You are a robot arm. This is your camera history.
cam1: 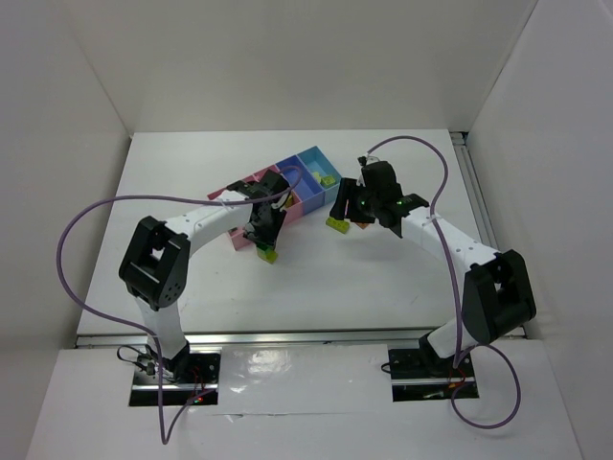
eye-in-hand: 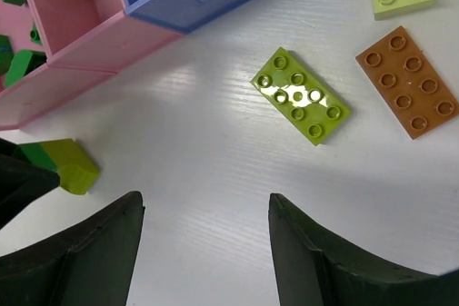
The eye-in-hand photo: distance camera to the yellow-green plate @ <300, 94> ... 23.4 cm
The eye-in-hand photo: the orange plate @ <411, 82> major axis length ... 6.2 cm
